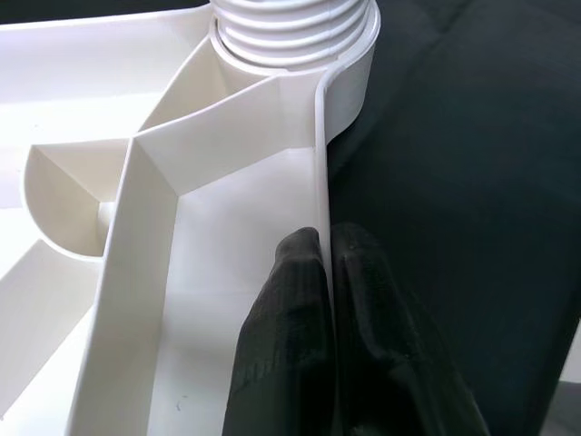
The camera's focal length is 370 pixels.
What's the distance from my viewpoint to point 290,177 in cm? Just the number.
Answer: 15
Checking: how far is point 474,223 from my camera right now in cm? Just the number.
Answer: 13
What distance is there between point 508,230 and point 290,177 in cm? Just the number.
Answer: 8
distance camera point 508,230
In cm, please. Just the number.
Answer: 13
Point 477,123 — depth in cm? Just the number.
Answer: 16
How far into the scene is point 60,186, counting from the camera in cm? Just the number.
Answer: 14
